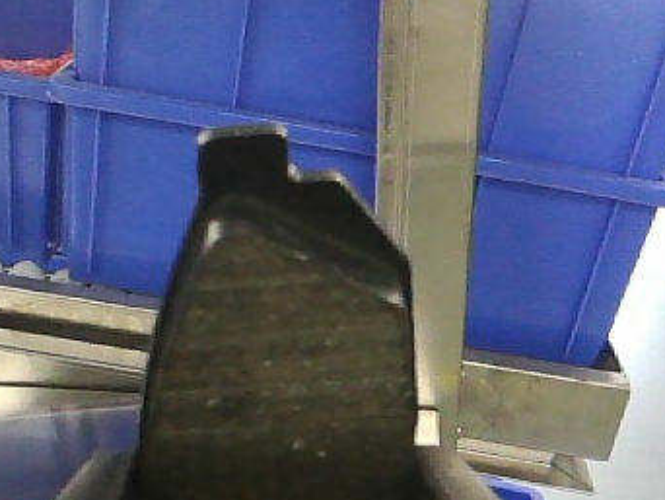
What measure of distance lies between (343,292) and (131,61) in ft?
2.08

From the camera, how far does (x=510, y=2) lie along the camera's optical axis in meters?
0.67

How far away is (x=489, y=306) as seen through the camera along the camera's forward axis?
0.77 meters

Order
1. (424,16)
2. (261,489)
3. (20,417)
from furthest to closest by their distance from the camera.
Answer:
(20,417) → (424,16) → (261,489)

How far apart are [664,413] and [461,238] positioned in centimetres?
171.2

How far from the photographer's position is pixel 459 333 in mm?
666

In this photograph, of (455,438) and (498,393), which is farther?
(498,393)

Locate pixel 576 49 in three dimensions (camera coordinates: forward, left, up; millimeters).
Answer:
(685, -168, 138)

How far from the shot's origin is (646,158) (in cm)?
71.4

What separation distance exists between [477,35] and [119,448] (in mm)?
356

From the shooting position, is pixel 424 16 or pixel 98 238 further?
pixel 98 238

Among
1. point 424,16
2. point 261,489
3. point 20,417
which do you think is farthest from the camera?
point 20,417

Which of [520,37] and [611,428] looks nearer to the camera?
[520,37]

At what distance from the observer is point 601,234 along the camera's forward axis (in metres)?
0.74

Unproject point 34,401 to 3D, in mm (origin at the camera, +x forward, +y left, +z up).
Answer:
(694, 220, -112)

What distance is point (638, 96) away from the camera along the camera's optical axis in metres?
0.70

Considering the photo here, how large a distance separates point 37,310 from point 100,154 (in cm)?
13.2

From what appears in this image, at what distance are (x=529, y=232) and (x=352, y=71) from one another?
0.18m

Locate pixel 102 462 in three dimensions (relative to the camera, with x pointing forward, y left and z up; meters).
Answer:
(0.114, 0.028, -0.026)

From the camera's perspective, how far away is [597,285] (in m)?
0.76

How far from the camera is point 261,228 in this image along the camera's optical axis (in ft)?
0.35

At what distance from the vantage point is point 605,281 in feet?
2.48

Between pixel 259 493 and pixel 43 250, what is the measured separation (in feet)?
2.46
